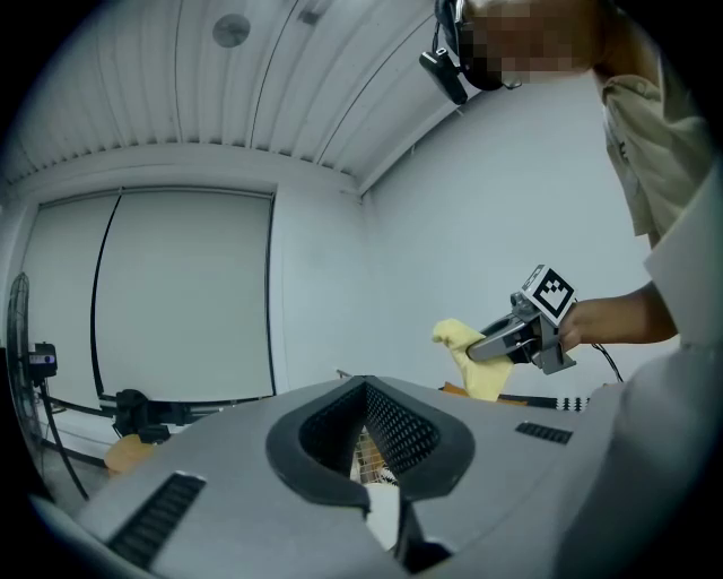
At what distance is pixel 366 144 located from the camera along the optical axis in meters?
1.563

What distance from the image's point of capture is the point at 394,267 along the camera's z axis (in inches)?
68.64

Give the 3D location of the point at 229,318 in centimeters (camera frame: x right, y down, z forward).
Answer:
(-110.9, 25.6, 120.4)

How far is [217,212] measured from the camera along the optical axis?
1220mm

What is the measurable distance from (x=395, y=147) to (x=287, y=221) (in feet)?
4.306

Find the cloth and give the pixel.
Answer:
(464, 345)

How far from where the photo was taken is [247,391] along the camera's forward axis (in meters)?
1.171

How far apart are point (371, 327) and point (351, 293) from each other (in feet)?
1.404

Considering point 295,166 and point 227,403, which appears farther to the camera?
point 295,166

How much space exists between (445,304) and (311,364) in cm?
125.3

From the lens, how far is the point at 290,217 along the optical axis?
148.0 cm

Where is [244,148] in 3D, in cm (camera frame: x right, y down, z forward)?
(-120.1, -141.7, 123.5)

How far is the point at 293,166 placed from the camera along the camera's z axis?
154.3 cm

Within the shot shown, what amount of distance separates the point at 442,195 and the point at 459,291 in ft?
2.735

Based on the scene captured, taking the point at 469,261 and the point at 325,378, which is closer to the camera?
the point at 469,261

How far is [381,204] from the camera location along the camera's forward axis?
187.9 centimetres

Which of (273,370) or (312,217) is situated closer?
(273,370)

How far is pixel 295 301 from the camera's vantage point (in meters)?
1.405
